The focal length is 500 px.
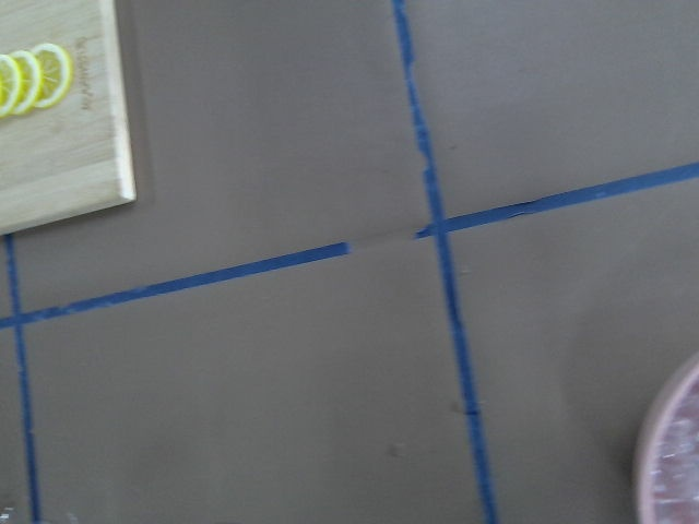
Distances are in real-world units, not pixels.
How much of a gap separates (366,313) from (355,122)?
6.04 inches

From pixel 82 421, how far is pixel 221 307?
0.169 meters

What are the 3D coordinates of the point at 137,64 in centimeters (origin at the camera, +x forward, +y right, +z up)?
(46.2, -19.6, 17.9)

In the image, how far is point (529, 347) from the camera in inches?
14.34

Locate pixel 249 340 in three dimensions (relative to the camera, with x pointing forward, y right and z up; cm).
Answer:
(41.7, -8.4, -6.6)

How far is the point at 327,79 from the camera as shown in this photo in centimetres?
41.5

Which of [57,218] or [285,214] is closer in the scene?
[285,214]

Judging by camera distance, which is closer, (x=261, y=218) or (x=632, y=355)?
(x=632, y=355)

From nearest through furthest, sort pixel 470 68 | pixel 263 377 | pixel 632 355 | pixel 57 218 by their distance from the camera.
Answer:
pixel 632 355 < pixel 470 68 < pixel 263 377 < pixel 57 218

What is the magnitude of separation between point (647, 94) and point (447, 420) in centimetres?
27.4

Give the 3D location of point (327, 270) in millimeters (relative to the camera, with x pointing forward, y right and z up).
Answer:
(405, -19, -8)

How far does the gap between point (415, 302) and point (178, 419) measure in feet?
0.738

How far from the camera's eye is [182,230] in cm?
43.9

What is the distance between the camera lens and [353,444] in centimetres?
39.1

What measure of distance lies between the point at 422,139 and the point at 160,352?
0.284 metres

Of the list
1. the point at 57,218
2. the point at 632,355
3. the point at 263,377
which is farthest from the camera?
the point at 57,218

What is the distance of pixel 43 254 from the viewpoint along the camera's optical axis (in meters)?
0.473

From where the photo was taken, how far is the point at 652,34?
1.171 feet

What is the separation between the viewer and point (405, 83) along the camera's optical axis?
0.398 metres

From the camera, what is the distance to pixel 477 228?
37.8 centimetres

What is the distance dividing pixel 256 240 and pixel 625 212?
0.920ft

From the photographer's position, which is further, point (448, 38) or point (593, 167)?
point (448, 38)

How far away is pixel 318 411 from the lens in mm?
399
